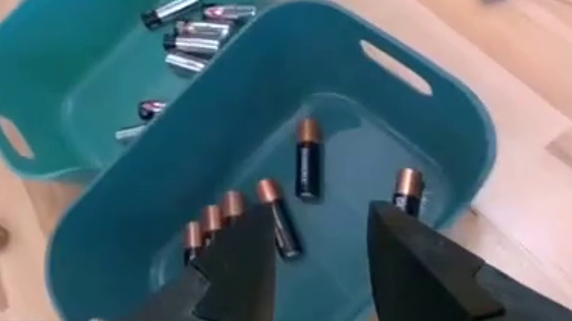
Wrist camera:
Is it accurate to tell a viewer of this photo that the silver battery at (182, 61) sits on the right side of the copper-topped dark battery at (268, 191)? Answer: No
Answer false or true: the silver battery at (182, 61) is to the right of the copper-topped dark battery at (268, 191). Answer: False
If the picture loses rows of pixels from its top, does the copper-topped dark battery at (268, 191) outlast the silver battery at (182, 61)? Answer: Yes
